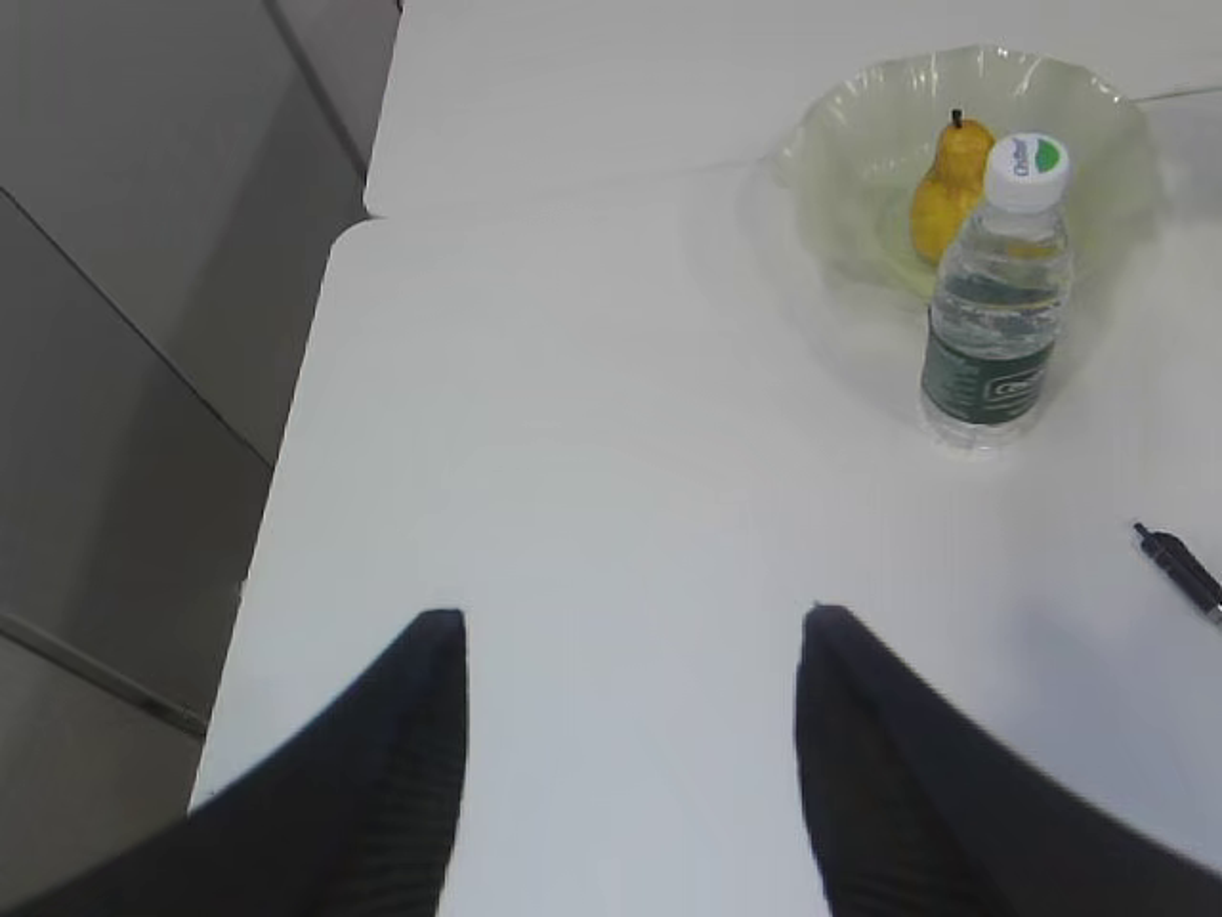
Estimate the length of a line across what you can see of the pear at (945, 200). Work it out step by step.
True size ≈ 8.0 cm
Edges: (921, 254), (979, 125)
Apparent size = √((979 - 921)² + (254 - 125)²) = 141 px
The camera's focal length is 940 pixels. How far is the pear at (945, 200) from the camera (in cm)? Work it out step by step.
Distance = focal length × true size / apparent size = 940 × 8.0 / 141 = 53.3 cm
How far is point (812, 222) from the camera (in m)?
0.580
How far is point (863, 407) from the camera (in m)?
0.543
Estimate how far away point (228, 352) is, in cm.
126.2
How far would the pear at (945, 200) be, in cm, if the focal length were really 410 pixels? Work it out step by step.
Distance = focal length × true size / apparent size = 410 × 8.0 / 141 = 23.3 cm
